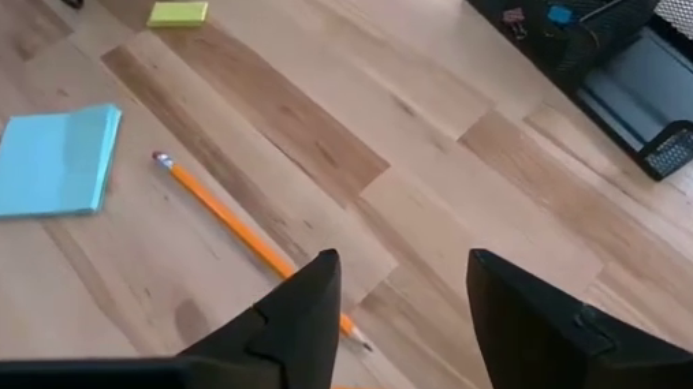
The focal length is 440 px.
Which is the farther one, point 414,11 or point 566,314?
point 414,11

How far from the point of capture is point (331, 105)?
1.031 feet

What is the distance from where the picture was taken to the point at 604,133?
28.9cm

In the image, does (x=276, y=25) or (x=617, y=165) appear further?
(x=276, y=25)

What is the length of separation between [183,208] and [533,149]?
0.757 feet

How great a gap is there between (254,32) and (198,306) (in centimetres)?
21.3

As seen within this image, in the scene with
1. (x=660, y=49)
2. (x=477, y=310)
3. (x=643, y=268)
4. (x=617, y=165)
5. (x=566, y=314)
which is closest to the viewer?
(x=566, y=314)

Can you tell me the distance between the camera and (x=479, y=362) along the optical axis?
23.4 cm

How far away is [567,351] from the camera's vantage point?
63mm

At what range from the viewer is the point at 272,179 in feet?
0.959

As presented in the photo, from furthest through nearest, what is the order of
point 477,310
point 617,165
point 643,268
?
point 617,165, point 643,268, point 477,310

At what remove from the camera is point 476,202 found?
274 mm

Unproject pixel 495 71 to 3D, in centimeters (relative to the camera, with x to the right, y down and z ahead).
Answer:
(10.9, -9.0, 31.7)

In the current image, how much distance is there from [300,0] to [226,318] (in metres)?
0.254

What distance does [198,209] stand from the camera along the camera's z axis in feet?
0.941

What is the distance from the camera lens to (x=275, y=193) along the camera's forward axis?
0.288 meters

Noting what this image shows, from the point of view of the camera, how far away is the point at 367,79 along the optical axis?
0.322 meters

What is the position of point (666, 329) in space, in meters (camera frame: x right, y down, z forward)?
(0.175, 0.074, 0.233)

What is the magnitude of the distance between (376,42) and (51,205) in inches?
9.79

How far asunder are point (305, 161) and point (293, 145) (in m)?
0.016

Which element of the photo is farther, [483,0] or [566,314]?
[483,0]

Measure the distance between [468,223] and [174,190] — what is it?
18.9cm

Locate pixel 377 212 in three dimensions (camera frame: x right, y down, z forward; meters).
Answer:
(0.020, 0.011, 0.276)
